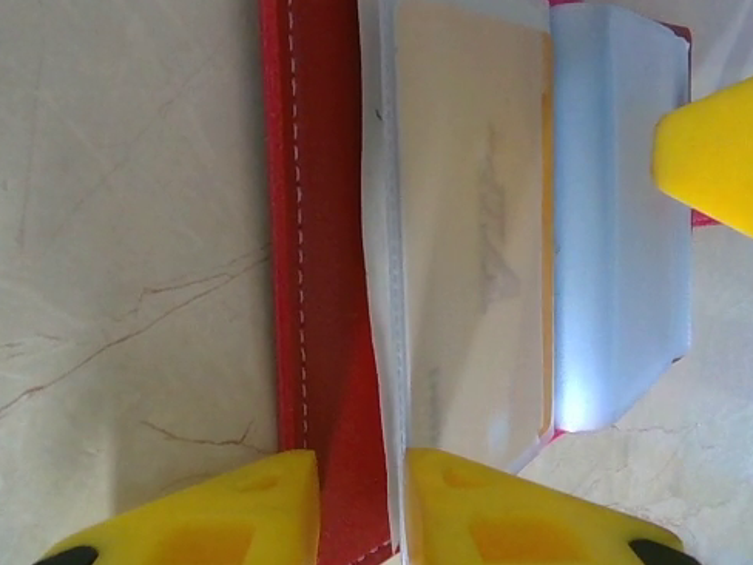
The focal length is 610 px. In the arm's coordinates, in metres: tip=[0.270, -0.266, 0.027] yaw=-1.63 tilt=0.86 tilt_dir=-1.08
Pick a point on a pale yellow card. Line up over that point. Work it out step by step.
Pale yellow card: pixel (471, 219)
Going straight down, the gripper lands at: (349, 477)
Offset right in the picture ≈ 0.022 m
Offset up in the picture ≈ 0.039 m
Picture right, in the arm's axes = (cos(yaw), sin(yaw)) = (cos(-1.63), sin(-1.63)) = (-0.059, -0.998)
Picture up, in the arm's axes = (-sin(yaw), cos(yaw)) = (0.998, -0.059)
Move = offset right * picture right + offset up * picture up = 0.022 * (-0.059, -0.998) + 0.039 * (0.998, -0.059) = (0.038, -0.024) m
Goal = tip + move = (0.270, -0.266) + (0.038, -0.024) = (0.308, -0.290) m
Length of the move = sqrt(0.038^2 + (-0.024)^2) = 0.045 m
Lined up to begin with (within 0.02 m)? 0.045 >= 0.02, so no
